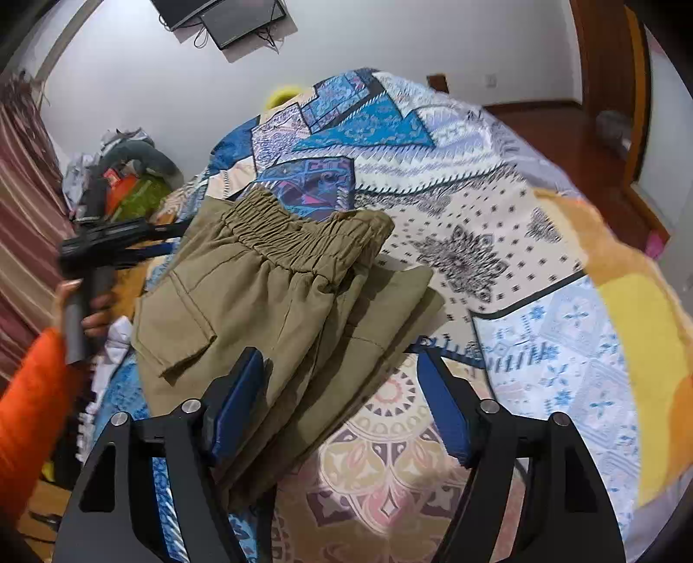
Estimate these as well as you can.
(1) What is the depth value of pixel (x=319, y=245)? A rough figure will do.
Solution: Approx. 170 mm
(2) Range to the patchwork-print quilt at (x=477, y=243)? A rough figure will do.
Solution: Approx. 258 mm
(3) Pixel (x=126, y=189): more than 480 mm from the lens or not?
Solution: Yes
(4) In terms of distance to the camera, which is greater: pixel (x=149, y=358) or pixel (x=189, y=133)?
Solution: Pixel (x=189, y=133)
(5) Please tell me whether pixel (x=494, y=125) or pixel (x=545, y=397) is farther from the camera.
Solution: Pixel (x=494, y=125)
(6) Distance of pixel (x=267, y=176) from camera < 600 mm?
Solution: Yes
